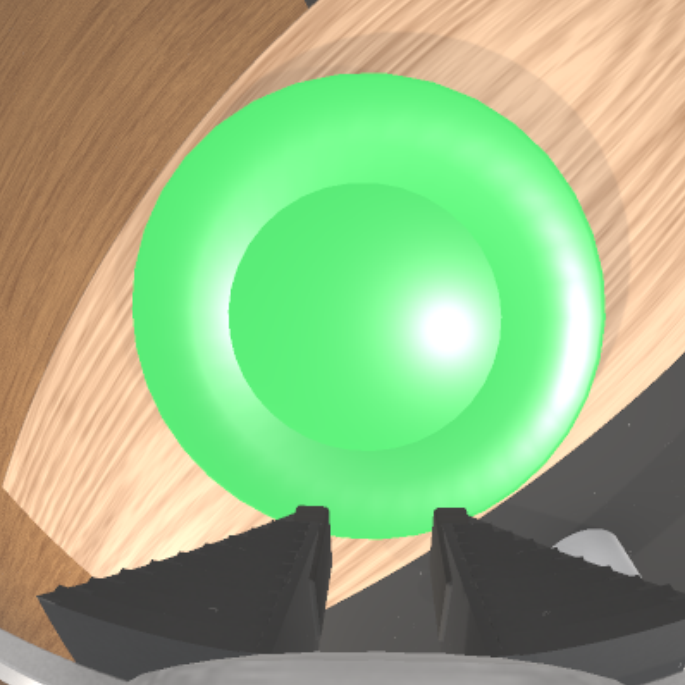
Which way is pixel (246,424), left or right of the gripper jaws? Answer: Left.
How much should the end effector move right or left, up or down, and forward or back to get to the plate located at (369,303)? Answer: Left by 0.008 m / up by 0.025 m / forward by 0.161 m.
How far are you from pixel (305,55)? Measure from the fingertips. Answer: 0.237 m.
